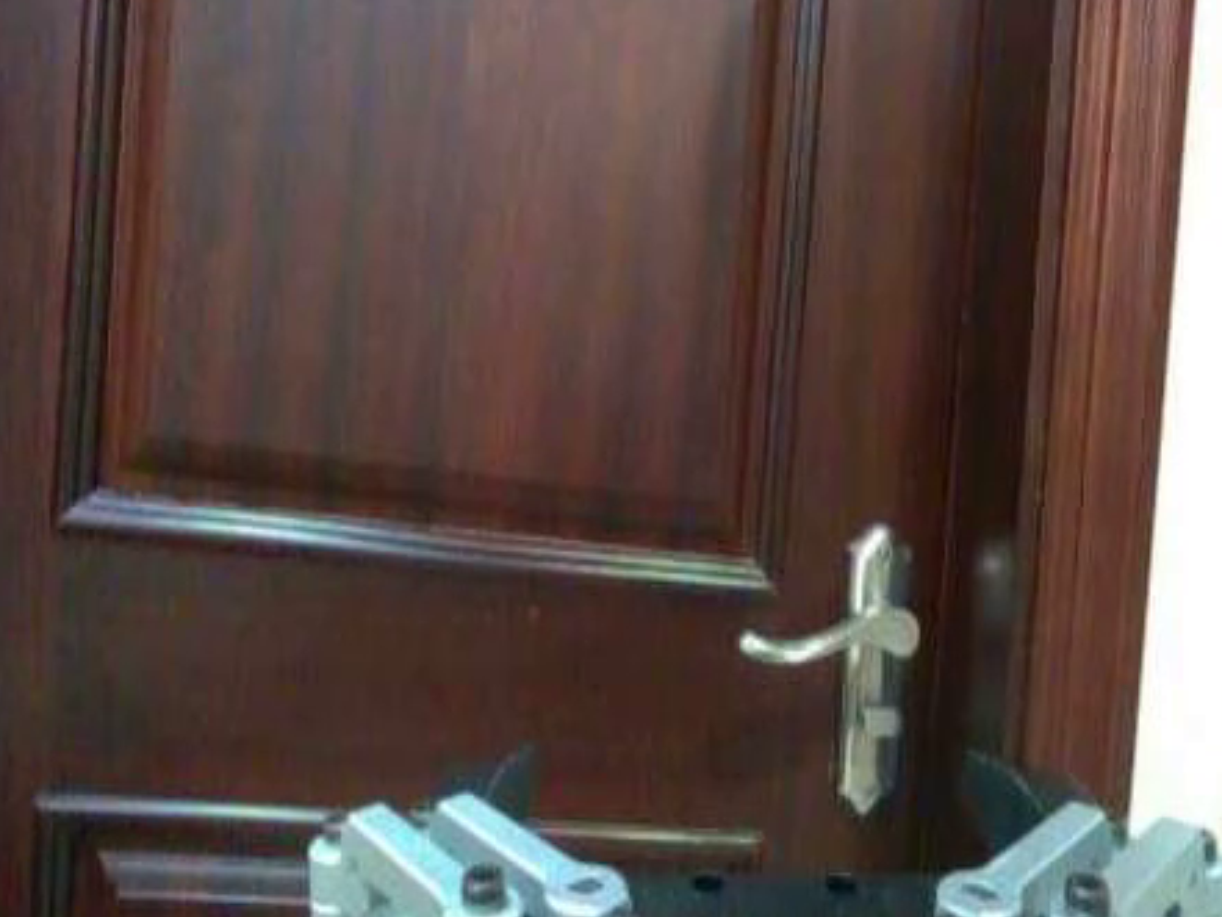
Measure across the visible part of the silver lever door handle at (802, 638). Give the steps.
True span ≈ 11.1 cm
Edge pixels: (740, 643), (917, 629)
Apparent span = √((917 − 740)² + (643 − 629)²) = 178 px
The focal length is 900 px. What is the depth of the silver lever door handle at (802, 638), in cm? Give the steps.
Distance = focal length × true span / apparent span = 900 × 11.1 / 178 = 56.1 cm
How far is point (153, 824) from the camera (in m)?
0.524
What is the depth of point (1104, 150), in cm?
51.4
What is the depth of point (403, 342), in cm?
55.4
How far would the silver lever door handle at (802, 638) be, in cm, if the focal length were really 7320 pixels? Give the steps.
Distance = focal length × true span / apparent span = 7320 × 11.1 / 178 = 456.5 cm
